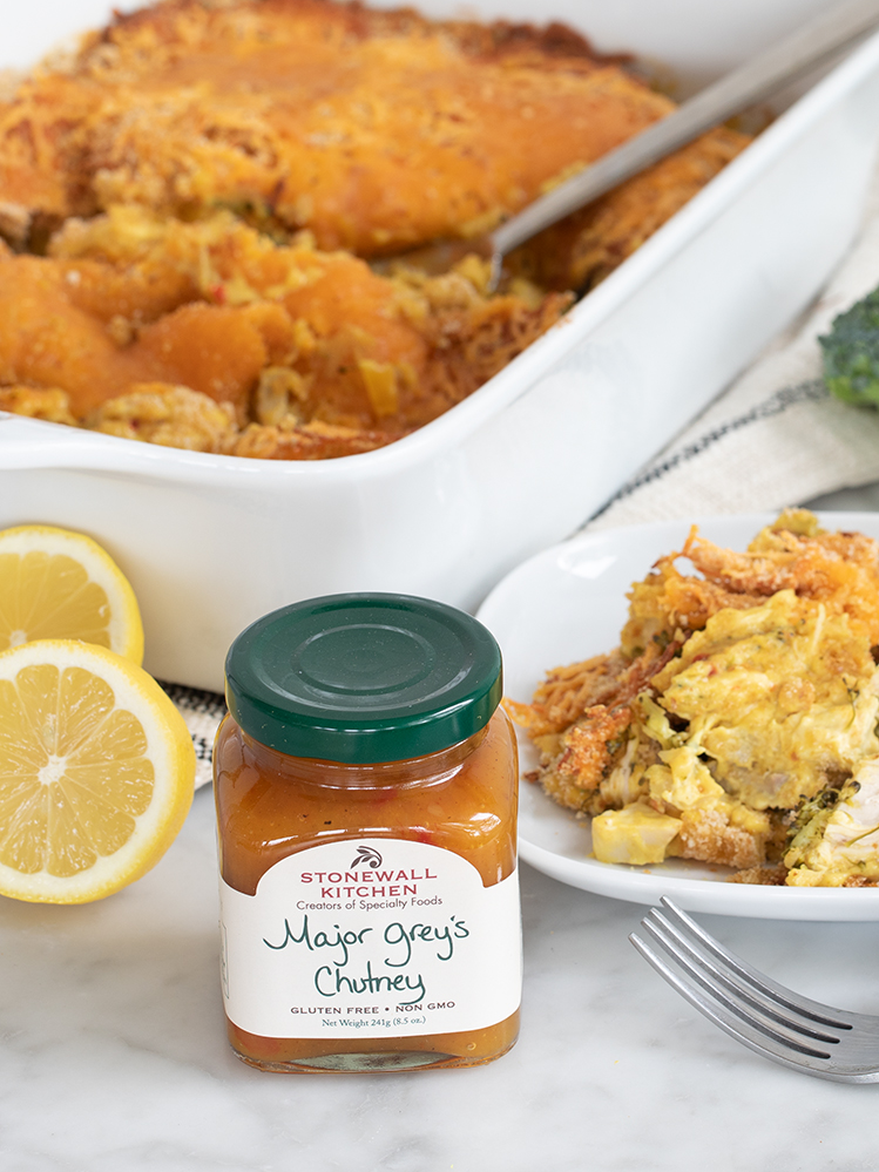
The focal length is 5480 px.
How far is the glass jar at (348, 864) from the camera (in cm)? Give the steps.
Edge pixels: (360, 594), (372, 1071)
Real size: about 11.0 cm
Size in pixels = sqrt((372 - 360)^2 + (1071 - 594)^2) = 477 px
Distance = focal length * real size / size in pixels = 5480 * 11.0 / 477 = 126.4 cm
